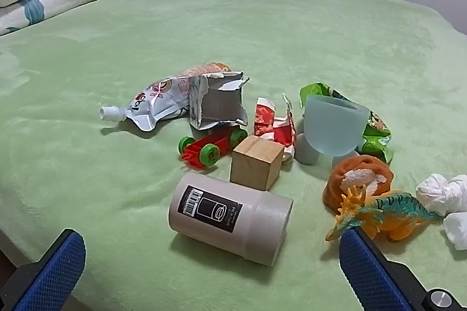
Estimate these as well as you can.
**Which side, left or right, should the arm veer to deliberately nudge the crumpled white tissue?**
right

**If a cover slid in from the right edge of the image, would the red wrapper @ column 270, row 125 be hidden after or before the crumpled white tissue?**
after

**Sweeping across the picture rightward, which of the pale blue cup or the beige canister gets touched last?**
the pale blue cup

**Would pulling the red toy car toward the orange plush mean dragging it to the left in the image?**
no

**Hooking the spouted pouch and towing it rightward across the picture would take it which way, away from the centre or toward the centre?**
toward the centre

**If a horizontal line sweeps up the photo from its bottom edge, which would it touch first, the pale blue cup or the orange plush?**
the orange plush

